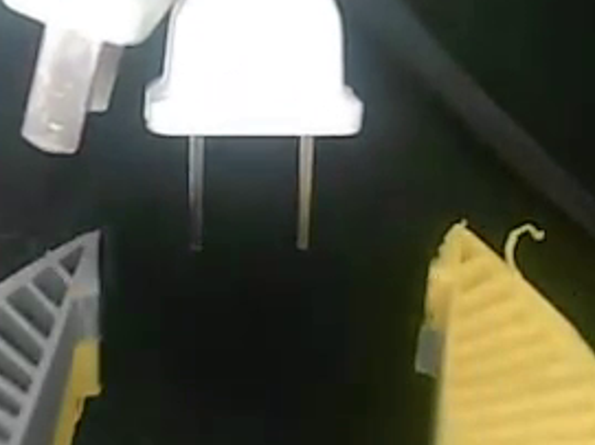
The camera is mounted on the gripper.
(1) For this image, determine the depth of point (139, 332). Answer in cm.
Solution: It's about 13.1 cm away.
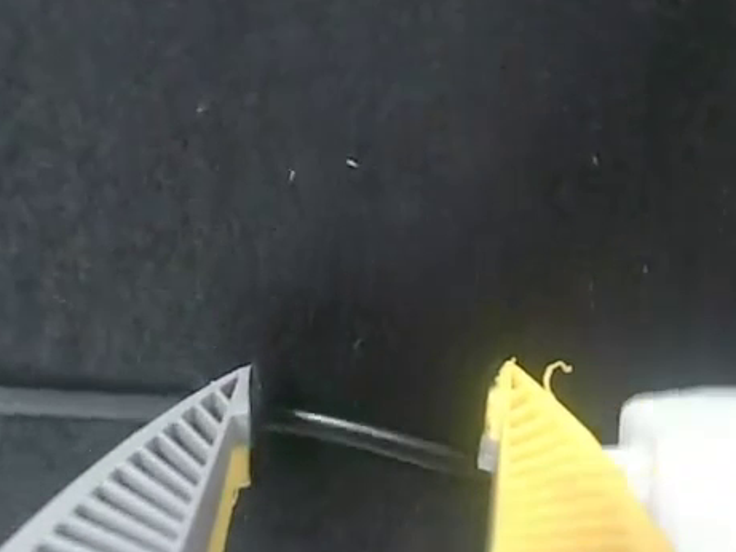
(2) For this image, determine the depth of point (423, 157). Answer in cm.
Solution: It's about 13.0 cm away.
